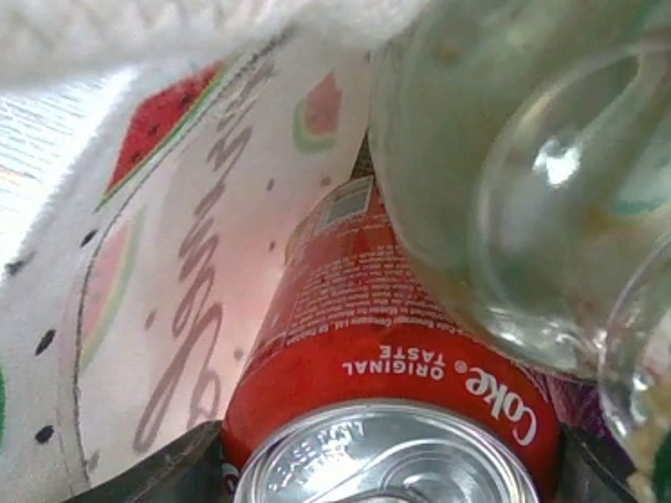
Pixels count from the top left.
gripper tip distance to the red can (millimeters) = 35
